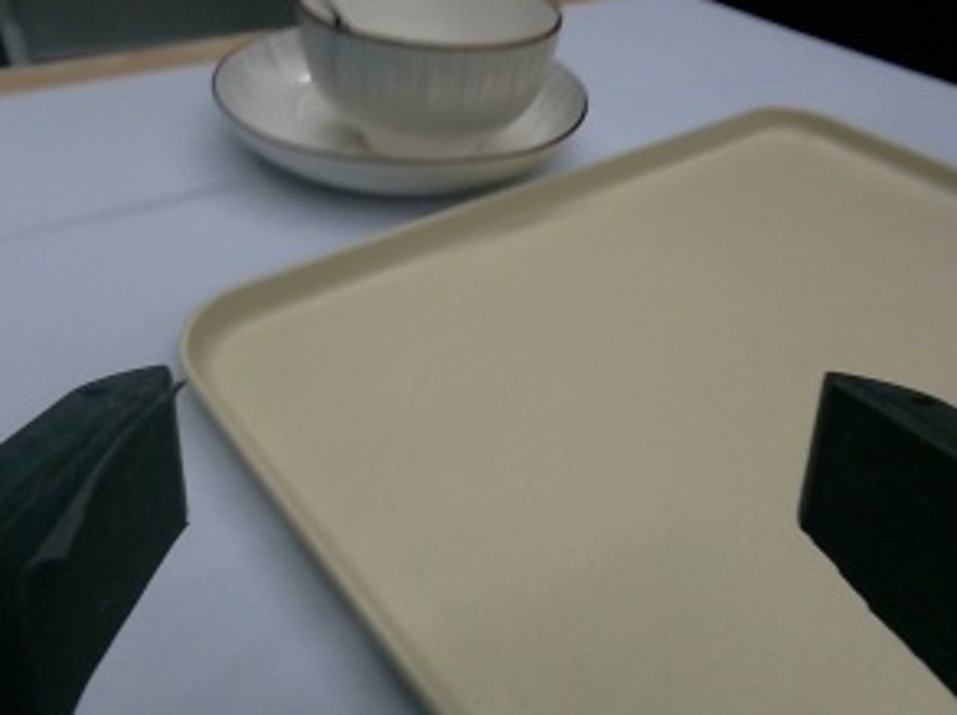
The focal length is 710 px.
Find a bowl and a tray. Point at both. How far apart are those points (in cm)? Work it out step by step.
Bowl: pixel (436, 76), depth ≈ 27.5 cm
Tray: pixel (507, 390), depth ≈ 23.3 cm
Gap across the image ≈ 12.3 cm
Depth gap = 27.5 - 23.3 = 4.2 cm
Distance = sqrt(gap across the image^2 + depth gap^2) = sqrt(12.3^2 + 4.2^2) = 13.0 cm
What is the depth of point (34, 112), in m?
0.36
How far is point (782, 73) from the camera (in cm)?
48.9
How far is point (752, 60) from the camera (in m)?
0.51
